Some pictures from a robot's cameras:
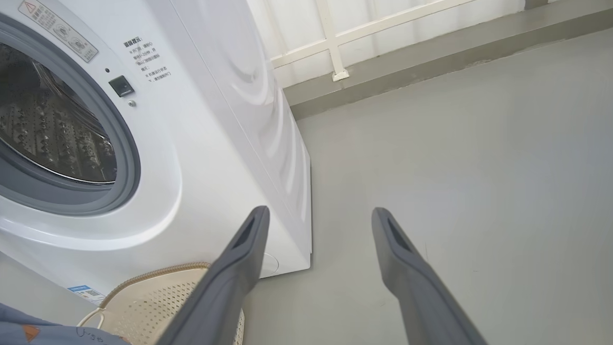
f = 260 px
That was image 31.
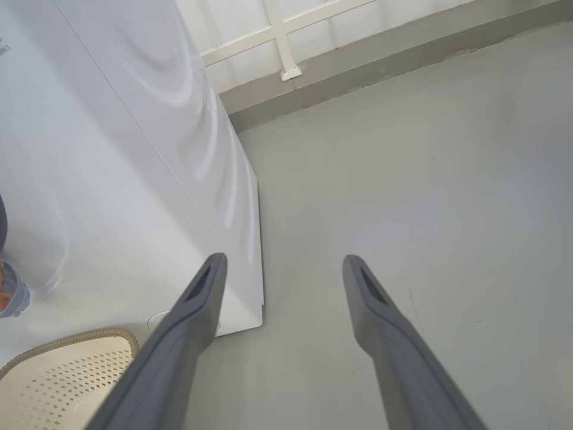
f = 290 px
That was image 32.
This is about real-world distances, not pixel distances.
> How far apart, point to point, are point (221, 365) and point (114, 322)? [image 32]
approximately 6.1 inches
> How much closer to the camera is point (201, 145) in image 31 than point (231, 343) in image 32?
4.7 inches
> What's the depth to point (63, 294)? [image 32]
approximately 12.8 inches
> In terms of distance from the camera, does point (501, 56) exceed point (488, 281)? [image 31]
yes
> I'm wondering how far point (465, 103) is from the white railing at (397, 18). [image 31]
approximately 15.6 inches
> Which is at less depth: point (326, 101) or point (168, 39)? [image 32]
point (168, 39)
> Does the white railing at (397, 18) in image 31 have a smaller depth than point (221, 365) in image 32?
no
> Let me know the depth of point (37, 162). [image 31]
approximately 18.6 inches
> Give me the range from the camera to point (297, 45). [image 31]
approximately 35.0 inches
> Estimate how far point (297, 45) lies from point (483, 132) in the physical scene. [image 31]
approximately 25.0 inches
